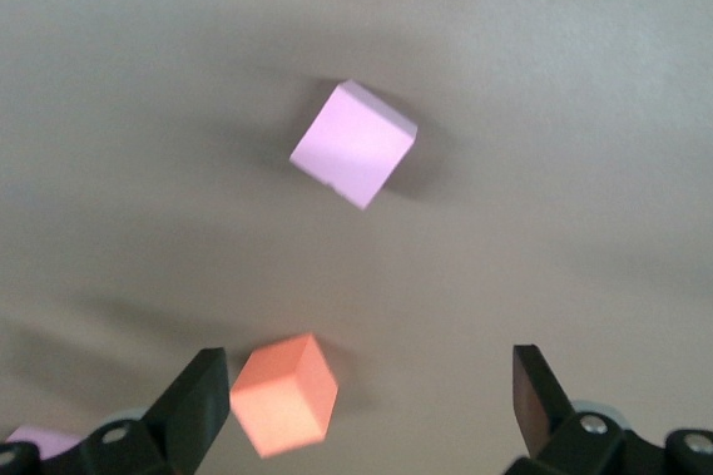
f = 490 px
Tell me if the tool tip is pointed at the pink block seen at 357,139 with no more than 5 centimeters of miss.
No.
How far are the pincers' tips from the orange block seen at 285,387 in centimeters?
24.9 centimeters.
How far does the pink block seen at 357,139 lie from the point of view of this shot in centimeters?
32.6 centimeters.
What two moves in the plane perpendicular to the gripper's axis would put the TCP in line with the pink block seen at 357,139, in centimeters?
Left: 1.9 centimeters, up: 6.5 centimeters.
